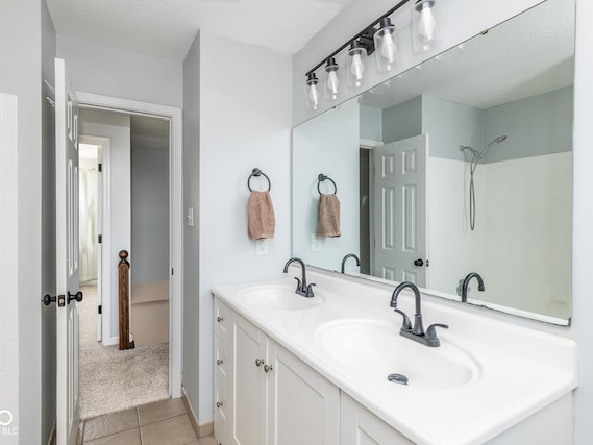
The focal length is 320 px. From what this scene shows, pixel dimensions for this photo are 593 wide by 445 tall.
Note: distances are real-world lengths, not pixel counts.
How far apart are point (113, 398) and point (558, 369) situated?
2.61 meters

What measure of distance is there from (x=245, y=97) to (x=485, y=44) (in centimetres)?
138

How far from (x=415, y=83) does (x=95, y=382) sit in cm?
299

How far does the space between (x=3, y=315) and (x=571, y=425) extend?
2.10 meters

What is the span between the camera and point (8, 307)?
139 centimetres

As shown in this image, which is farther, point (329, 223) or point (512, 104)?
point (329, 223)

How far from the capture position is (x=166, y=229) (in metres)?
4.69

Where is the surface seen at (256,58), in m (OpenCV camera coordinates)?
(-0.26, -1.08, 2.12)

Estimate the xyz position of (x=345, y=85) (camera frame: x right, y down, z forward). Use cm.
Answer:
(26, -74, 175)

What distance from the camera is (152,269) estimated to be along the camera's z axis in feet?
15.1

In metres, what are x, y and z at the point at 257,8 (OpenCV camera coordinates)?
(-0.21, -1.17, 1.76)

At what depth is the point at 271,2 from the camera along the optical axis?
171 cm

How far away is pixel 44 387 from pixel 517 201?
2214 millimetres

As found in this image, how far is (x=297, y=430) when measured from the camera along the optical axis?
109 cm

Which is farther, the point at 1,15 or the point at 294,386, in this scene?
the point at 1,15

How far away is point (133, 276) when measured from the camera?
448 cm

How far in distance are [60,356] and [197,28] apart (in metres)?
1.89

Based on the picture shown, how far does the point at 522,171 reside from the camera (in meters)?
1.04

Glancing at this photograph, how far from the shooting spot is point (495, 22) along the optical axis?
1.09m

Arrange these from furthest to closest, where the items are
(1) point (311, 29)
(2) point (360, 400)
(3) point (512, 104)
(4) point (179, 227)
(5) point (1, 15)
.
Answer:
1. (4) point (179, 227)
2. (1) point (311, 29)
3. (5) point (1, 15)
4. (3) point (512, 104)
5. (2) point (360, 400)

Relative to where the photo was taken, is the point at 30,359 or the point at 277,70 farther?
the point at 277,70

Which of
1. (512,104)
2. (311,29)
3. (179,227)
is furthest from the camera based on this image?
(179,227)

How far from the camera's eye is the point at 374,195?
1.66 meters
